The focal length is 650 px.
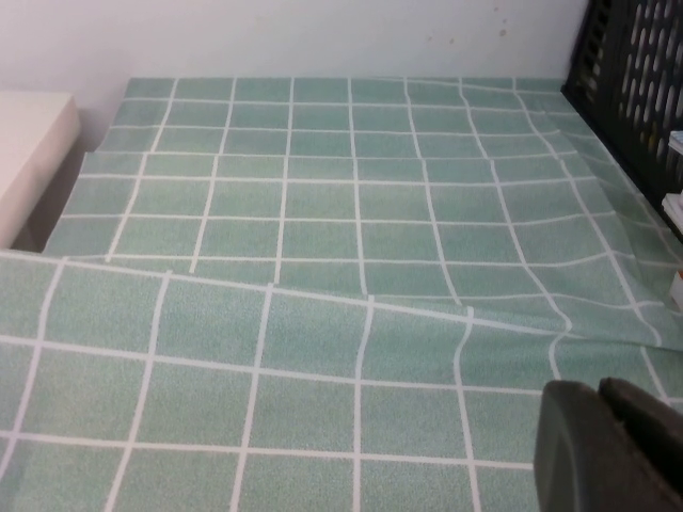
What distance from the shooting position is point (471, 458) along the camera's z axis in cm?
28.4

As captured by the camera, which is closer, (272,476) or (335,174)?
(272,476)

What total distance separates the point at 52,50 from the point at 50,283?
1.082 feet

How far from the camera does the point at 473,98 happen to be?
1.848 ft

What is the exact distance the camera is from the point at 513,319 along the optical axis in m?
0.32

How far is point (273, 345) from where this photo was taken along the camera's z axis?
31.1 centimetres

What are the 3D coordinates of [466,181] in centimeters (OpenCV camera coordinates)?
(8.6, -5.7, 45.5)

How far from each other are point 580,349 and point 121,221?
0.918 ft

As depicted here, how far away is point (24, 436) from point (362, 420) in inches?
5.77

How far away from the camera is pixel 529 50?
1.900 ft

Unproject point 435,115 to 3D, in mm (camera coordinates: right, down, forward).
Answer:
(76, -122, 538)

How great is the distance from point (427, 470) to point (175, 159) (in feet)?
0.98

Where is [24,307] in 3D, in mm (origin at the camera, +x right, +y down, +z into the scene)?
(-149, 21, 305)

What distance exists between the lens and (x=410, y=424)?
296 mm

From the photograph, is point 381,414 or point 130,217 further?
point 130,217

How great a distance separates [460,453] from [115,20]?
45.1cm

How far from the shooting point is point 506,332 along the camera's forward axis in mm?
314

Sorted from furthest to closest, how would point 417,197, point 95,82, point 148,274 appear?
point 95,82
point 417,197
point 148,274

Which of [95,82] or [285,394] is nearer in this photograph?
[285,394]

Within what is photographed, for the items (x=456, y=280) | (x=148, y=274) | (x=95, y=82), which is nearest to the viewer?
(x=148, y=274)

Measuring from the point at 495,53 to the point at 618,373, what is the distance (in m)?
0.35

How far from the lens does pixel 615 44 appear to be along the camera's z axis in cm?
50.6

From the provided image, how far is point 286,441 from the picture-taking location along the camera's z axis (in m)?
0.29
